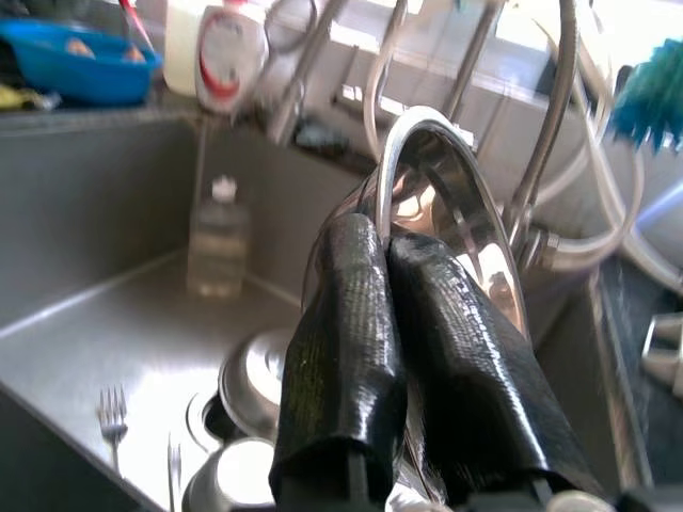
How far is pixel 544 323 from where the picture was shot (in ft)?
1.544

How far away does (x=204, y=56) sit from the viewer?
0.568 metres

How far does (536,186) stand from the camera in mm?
343

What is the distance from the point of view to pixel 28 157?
409mm

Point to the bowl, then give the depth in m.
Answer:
[454,186], 0.182 m

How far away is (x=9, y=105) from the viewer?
412mm

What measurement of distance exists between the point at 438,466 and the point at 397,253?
0.119 feet

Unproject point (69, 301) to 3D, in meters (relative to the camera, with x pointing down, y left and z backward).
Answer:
(0.059, 0.336, -0.521)

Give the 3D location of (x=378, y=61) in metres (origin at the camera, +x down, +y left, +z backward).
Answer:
(-0.220, -0.040, -0.488)

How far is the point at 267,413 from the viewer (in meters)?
0.458

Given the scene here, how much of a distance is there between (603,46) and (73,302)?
2.176ft

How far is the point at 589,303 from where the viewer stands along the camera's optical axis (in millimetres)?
376

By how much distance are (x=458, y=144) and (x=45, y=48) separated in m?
0.481

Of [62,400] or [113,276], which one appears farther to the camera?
[113,276]

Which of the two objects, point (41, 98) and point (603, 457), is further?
point (41, 98)

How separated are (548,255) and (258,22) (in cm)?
45.2

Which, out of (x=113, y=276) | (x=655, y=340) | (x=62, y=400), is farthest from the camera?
(x=113, y=276)

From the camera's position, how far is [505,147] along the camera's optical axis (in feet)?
1.605
